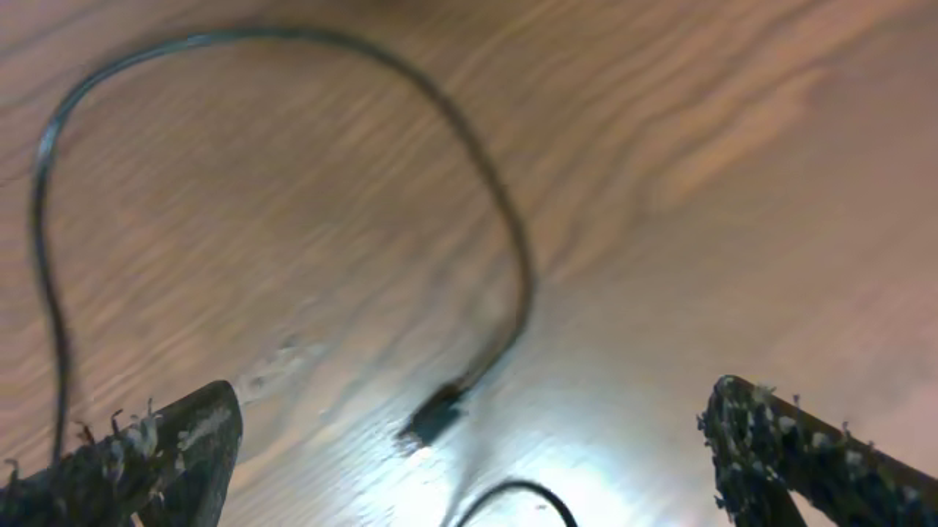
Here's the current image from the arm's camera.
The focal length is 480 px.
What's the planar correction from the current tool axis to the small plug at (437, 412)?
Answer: Left: 1.6 centimeters and down: 10.9 centimeters
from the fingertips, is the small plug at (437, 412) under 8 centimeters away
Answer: No
